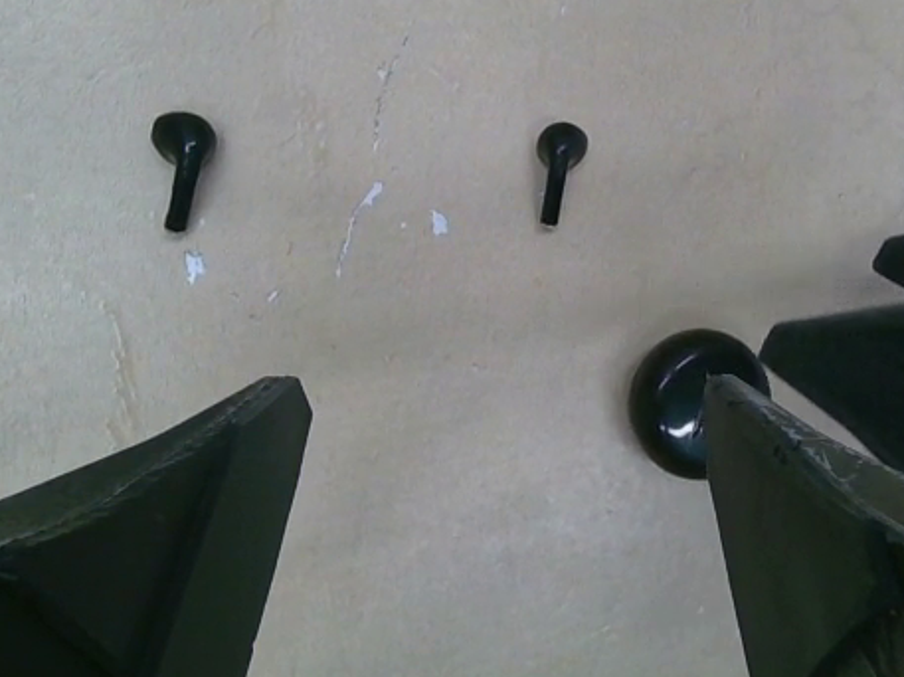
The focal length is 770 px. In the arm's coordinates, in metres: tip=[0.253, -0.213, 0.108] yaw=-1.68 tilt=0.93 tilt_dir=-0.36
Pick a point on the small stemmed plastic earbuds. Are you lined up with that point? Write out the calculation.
Small stemmed plastic earbuds: at (180, 159)
Where the gripper would land, going straight down: (413, 362)
Offset right in the picture ≈ -0.066 m
Offset up in the picture ≈ 0.056 m
Picture right, in the arm's axes = (cos(yaw), sin(yaw)) = (cos(-1.68), sin(-1.68)) = (-0.109, -0.994)
Picture up, in the arm's axes = (-sin(yaw), cos(yaw)) = (0.994, -0.109)
Move = offset right × picture right + offset up × picture up = -0.066 × (-0.109, -0.994) + 0.056 × (0.994, -0.109) = (0.063, 0.060) m
New position = tip + move = (0.253, -0.213) + (0.063, 0.060) = (0.316, -0.153) m
Length of the move = √(0.063² + 0.060²) = 0.087 m
Lined up (within 0.02 m)? 0.087 ≥ 0.02, so no
